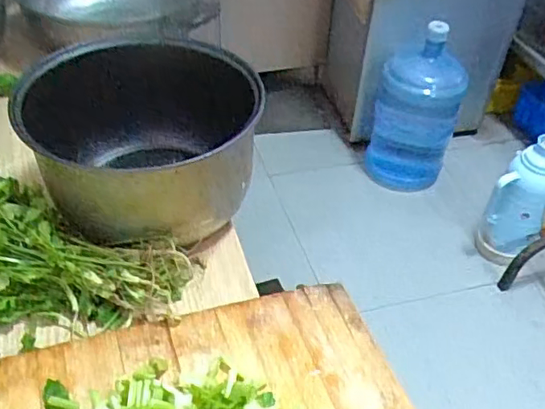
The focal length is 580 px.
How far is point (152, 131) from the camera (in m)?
0.532
